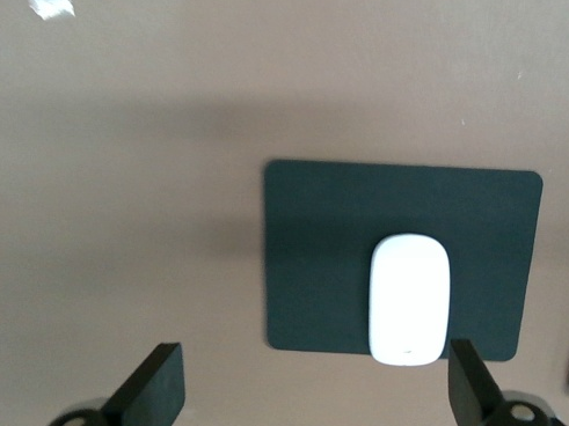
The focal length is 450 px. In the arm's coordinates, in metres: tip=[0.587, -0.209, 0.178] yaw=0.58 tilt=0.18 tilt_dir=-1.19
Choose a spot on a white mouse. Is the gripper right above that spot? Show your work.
White mouse: pixel (410, 278)
Going straight down, the gripper lands at: (341, 197)
Error right in the image ≈ 0.051 m
Error up in the image ≈ -0.059 m
Image right, in the arm's axes = (cos(yaw), sin(yaw)) = (cos(0.58), sin(0.58)) = (0.836, 0.548)
Image up, in the arm's axes = (-sin(yaw), cos(yaw)) = (-0.548, 0.836)
Move = error right × image right + error up × image up = 0.051 × (0.836, 0.548) + (-0.059) × (-0.548, 0.836) = (0.075, -0.021) m
Goal = tip + move = (0.587, -0.209) + (0.075, -0.021) = (0.662, -0.230) m
Length of the move = √(0.075² + (-0.021)²) = 0.078 m
Lined up (within 0.02 m)? 0.078 ≥ 0.02, so no
